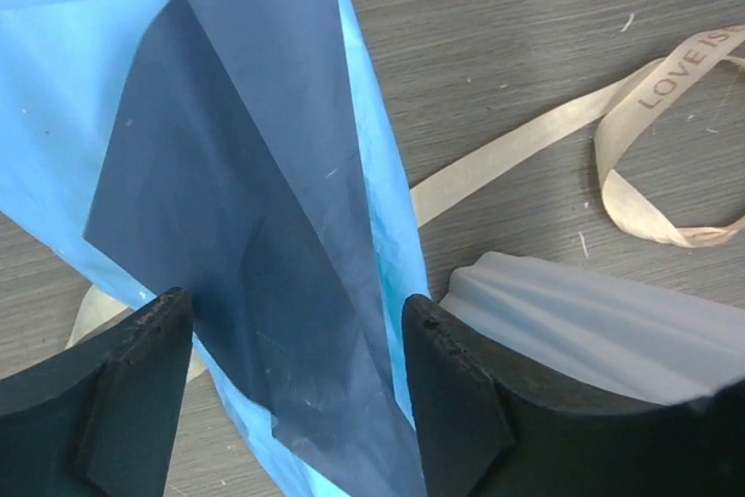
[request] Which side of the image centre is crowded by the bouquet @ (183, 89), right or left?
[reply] left
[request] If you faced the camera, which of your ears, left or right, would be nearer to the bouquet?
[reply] right
